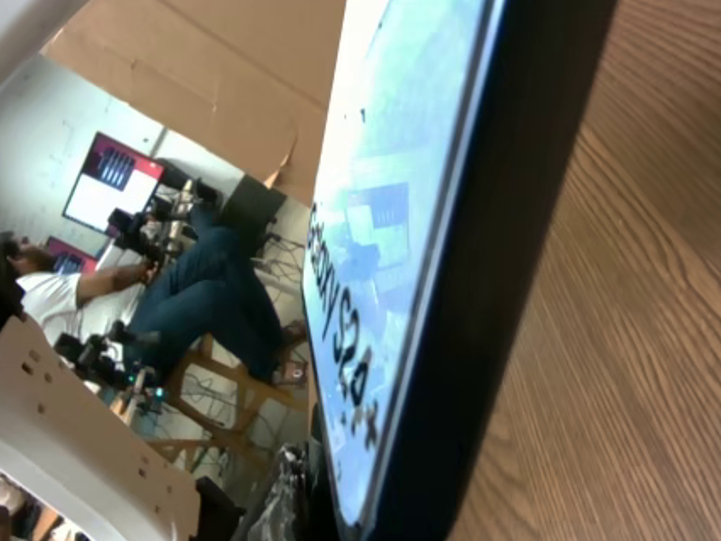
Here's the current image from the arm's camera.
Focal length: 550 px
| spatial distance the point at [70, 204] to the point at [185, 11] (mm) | 2935 |
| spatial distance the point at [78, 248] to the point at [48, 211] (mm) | 284 |
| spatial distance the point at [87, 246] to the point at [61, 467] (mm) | 3521 |
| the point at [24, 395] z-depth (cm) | 28.2 |
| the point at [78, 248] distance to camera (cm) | 342.0 |
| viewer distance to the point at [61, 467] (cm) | 29.8 |
